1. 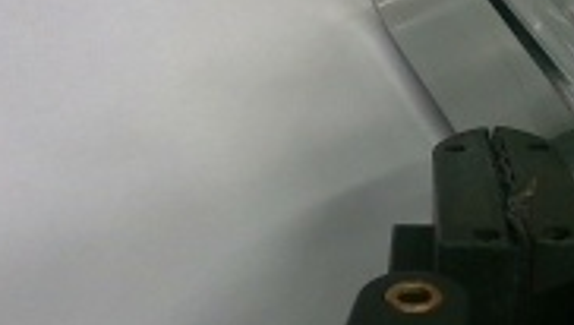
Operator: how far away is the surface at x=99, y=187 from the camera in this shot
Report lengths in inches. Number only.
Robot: 5.3
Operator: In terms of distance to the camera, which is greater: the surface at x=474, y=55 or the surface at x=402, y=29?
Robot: surface at x=402, y=29
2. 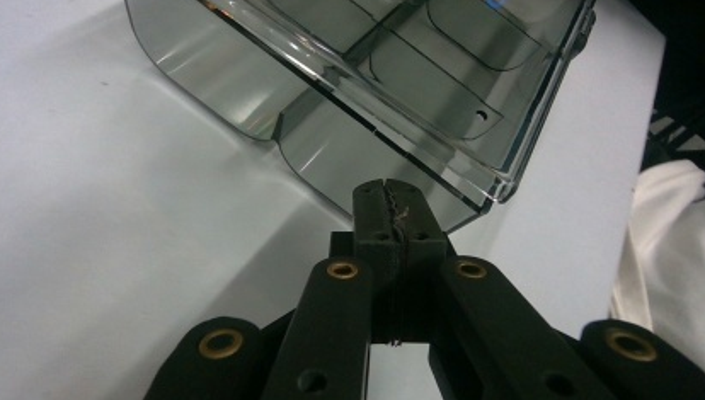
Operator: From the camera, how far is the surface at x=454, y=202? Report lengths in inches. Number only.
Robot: 5.6
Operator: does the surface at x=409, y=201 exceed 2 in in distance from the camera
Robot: Yes.
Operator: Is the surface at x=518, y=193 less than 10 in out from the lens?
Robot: Yes.
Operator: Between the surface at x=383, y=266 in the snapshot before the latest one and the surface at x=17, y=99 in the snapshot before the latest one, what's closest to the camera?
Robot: surface at x=383, y=266 in the snapshot before the latest one
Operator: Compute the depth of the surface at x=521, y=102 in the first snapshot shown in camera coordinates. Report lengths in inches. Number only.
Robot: 4.4
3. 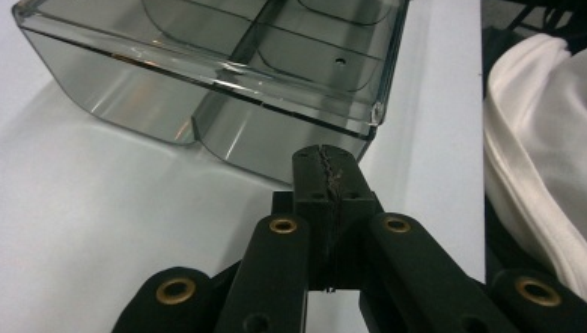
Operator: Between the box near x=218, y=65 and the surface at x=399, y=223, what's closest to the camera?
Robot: surface at x=399, y=223
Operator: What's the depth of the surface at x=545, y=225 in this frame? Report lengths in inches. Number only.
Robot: 6.9
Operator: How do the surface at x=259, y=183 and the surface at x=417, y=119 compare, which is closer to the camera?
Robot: surface at x=259, y=183
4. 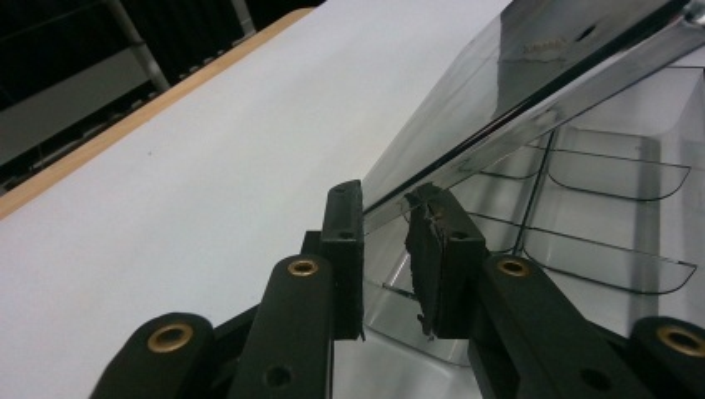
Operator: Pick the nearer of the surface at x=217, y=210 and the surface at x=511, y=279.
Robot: surface at x=511, y=279
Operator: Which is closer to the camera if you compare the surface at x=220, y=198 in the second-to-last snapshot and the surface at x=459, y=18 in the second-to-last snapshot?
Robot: surface at x=220, y=198 in the second-to-last snapshot
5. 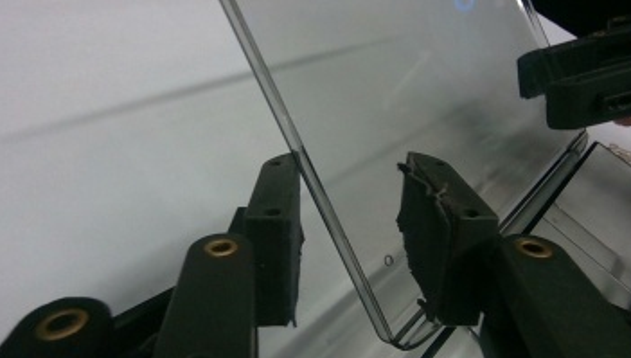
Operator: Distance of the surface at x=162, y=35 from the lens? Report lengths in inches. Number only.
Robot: 8.9
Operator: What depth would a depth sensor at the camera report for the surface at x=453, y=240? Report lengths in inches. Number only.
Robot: 2.9
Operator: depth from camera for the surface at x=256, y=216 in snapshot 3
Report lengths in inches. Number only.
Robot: 5.1
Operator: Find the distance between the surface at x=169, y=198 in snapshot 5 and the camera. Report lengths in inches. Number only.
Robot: 6.2
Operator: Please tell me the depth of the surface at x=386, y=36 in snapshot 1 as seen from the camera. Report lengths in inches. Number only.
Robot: 5.6
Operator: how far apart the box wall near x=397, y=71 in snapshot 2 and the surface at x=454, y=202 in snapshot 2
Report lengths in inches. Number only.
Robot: 2.7
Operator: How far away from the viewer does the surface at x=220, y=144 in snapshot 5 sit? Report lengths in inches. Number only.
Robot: 7.3
